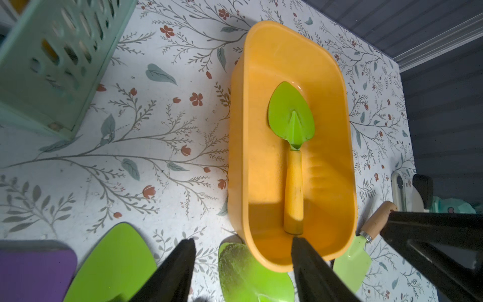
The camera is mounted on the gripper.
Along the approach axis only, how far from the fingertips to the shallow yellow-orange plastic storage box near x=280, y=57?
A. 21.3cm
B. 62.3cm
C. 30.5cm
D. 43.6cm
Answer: A.
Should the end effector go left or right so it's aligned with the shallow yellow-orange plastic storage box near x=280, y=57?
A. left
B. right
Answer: B.
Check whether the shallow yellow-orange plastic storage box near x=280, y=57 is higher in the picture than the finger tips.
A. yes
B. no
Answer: A.
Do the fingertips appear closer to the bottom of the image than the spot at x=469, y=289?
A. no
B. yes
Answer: A.
